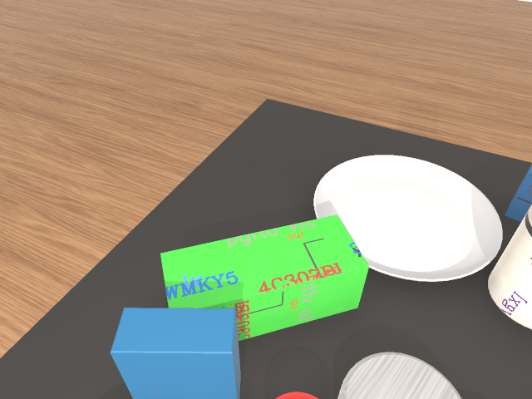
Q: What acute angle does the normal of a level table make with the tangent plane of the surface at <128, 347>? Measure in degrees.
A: About 88 degrees
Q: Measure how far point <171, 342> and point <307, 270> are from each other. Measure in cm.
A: About 12.3 centimetres
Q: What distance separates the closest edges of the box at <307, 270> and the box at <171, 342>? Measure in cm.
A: About 1.4 centimetres
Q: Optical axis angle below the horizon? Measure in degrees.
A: About 42 degrees
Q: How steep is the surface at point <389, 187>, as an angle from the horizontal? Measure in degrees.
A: About 0 degrees
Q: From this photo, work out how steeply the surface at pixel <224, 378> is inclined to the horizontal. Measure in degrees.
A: About 90 degrees
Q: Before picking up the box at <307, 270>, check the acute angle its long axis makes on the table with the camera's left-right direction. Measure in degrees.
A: About 17 degrees
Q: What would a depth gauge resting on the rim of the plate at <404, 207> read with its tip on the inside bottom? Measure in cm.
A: About 1.4 centimetres
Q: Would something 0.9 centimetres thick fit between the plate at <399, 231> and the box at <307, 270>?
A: No
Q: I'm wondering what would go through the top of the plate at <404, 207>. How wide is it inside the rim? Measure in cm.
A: About 19.0 centimetres
